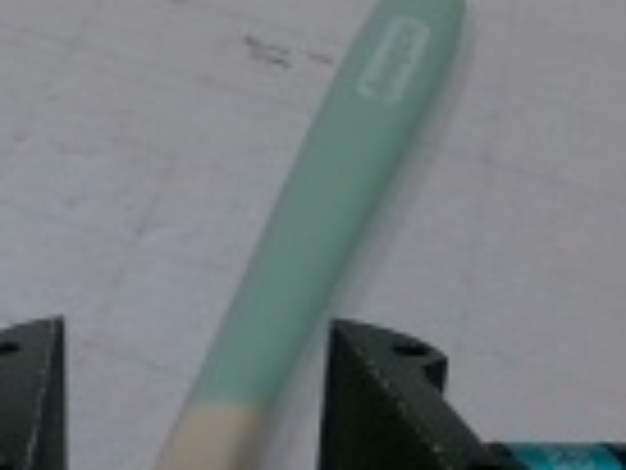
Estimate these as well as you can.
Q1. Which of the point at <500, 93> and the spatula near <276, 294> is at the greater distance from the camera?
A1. the point at <500, 93>

